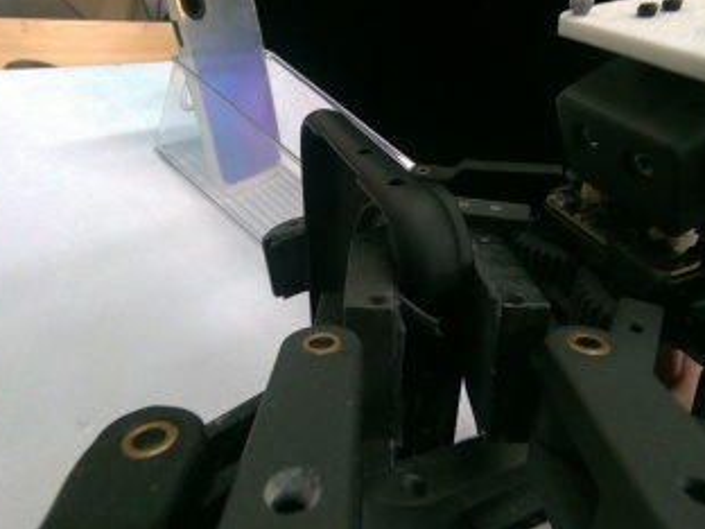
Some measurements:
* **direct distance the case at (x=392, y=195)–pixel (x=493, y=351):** 3.7 centimetres
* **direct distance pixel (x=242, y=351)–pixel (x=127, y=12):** 189.7 centimetres
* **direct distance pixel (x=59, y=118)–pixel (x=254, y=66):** 13.6 centimetres
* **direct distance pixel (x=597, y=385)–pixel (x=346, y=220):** 10.3 centimetres
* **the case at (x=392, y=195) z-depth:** 9.8 centimetres
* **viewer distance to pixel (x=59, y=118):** 33.8 centimetres
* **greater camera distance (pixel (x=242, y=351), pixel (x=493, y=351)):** Pixel (x=242, y=351)
